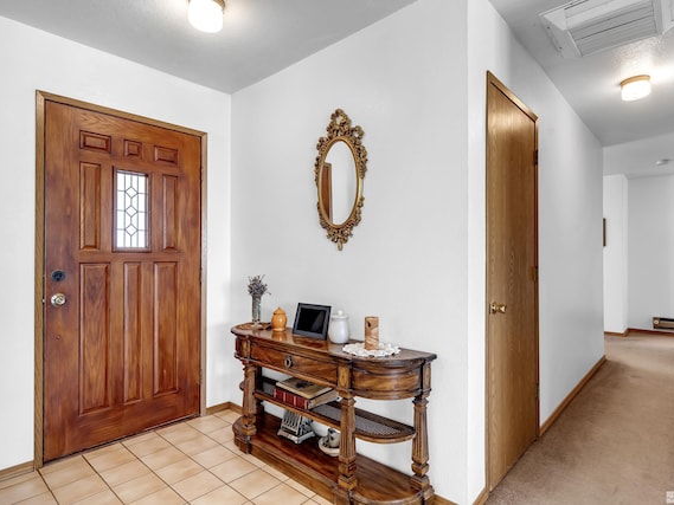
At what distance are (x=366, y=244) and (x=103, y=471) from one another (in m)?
1.94

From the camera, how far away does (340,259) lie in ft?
7.96

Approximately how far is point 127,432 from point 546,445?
2716mm

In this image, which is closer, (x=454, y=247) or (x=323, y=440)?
(x=454, y=247)

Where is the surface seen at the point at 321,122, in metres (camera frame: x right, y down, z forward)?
(-0.10, -0.81, 2.54)

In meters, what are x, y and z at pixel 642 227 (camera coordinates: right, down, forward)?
(4.91, -0.40, 6.55)

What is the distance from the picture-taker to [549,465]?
2354 millimetres

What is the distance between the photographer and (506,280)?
7.39 ft

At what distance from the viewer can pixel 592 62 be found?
2.68 metres

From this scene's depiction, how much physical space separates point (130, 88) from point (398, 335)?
2357mm

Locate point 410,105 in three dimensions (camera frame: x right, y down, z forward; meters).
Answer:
(0.37, -0.75, 2.07)

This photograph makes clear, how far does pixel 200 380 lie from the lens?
3065mm

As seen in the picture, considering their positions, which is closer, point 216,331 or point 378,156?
point 378,156

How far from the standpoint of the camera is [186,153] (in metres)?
2.99

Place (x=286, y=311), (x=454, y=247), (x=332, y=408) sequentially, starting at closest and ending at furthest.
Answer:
(x=454, y=247), (x=332, y=408), (x=286, y=311)

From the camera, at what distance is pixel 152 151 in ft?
9.19

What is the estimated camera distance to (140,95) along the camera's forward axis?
276 centimetres

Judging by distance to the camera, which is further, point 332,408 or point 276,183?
point 276,183

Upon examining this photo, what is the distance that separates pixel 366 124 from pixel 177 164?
148 centimetres

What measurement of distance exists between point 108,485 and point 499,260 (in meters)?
2.38

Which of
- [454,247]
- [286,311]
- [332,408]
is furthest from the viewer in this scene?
[286,311]

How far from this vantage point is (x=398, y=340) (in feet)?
6.94

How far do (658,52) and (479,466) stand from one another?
8.94ft
